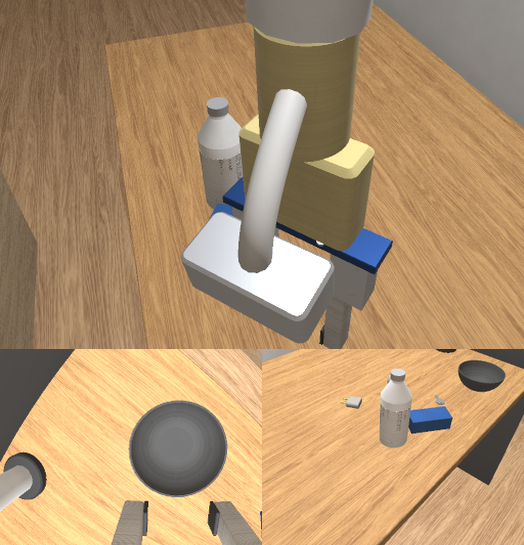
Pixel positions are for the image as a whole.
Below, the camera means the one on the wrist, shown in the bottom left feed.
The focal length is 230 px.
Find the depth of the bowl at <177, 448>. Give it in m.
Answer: 0.371 m
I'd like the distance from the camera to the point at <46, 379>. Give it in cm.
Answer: 35.4 cm
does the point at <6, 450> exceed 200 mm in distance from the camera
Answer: Yes
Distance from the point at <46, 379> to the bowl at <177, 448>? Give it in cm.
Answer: 24.8 cm
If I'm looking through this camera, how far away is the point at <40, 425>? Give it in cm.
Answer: 39.3 cm
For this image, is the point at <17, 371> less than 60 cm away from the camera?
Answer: Yes
